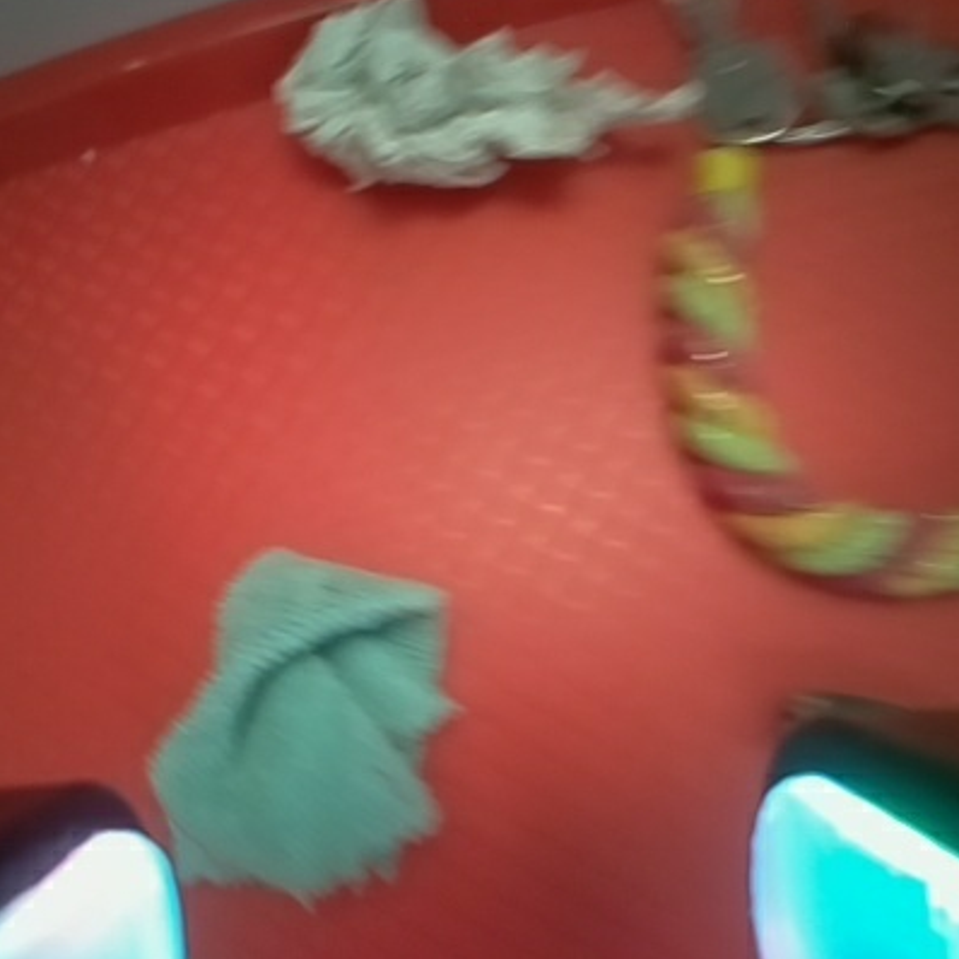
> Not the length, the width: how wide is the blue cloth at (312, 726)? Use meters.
0.050 meters
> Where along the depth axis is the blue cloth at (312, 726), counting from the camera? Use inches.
6.0 inches
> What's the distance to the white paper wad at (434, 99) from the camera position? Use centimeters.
16.2 centimeters
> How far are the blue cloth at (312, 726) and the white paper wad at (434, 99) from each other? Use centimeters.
13.0 centimeters
